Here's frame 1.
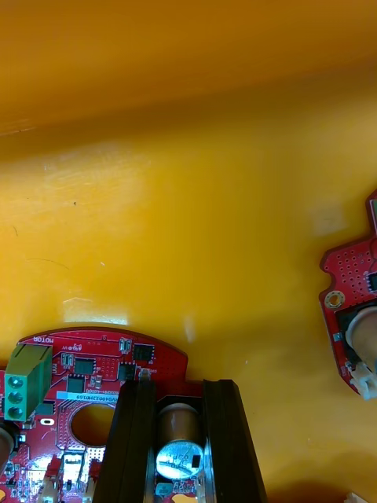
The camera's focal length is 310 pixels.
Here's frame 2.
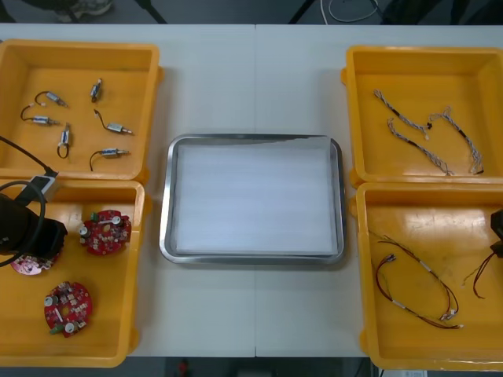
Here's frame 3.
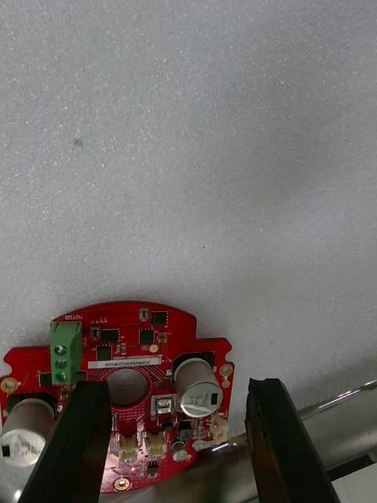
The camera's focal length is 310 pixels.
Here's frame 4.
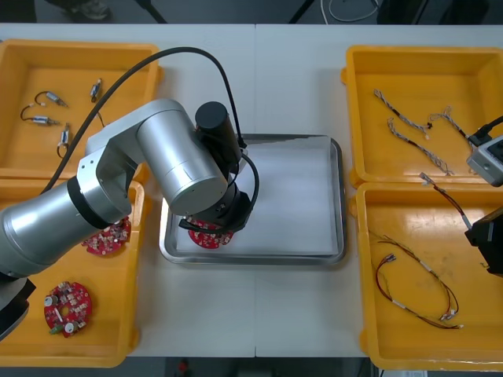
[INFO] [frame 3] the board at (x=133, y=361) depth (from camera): 121 millimetres
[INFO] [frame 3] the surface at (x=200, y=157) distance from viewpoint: 102 millimetres
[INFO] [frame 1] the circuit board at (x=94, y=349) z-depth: 98 millimetres
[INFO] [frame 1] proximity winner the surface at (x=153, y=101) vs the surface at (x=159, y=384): the surface at (x=153, y=101)
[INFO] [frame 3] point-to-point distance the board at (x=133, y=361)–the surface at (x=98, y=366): 13 millimetres
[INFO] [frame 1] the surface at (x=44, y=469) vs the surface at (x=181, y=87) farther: the surface at (x=44, y=469)
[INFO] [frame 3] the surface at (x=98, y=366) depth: 118 millimetres
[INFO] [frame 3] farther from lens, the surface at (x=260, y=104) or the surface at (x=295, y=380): the surface at (x=295, y=380)
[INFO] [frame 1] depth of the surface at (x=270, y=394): 112 millimetres
